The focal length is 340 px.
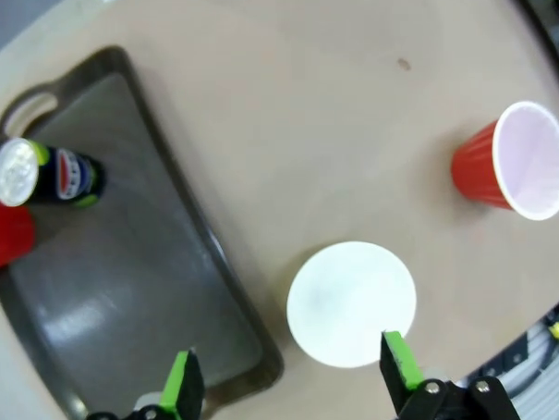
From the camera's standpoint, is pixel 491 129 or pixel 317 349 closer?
pixel 491 129

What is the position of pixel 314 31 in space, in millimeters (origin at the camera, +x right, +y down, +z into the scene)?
(37, -188, 319)

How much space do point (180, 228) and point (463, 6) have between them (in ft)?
1.40

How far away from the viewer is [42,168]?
0.20 m

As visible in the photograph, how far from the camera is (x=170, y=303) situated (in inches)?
12.49

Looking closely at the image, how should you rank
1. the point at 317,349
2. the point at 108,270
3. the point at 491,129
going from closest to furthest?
1. the point at 491,129
2. the point at 317,349
3. the point at 108,270

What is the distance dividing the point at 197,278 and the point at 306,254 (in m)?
0.11

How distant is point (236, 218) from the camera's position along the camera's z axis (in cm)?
32.1

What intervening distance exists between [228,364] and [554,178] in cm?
36.2

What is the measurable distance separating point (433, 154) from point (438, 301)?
0.16 metres

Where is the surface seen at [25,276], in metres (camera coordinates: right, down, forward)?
(-0.303, 0.077, 0.313)

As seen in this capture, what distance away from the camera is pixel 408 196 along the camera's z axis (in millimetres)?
323

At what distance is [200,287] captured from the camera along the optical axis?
318 millimetres

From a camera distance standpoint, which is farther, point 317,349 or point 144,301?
point 144,301

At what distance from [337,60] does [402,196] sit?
15.4 centimetres

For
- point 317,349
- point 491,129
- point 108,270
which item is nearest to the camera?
point 491,129

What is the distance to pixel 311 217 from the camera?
32.2cm

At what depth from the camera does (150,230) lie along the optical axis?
31.6 centimetres

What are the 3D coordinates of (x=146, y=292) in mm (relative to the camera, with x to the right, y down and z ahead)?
(-136, 84, 316)

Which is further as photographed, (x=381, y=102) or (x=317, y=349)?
(x=381, y=102)

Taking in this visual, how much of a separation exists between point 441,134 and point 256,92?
0.649 ft

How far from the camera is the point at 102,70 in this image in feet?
1.00

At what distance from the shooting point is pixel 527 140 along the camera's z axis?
0.22 meters
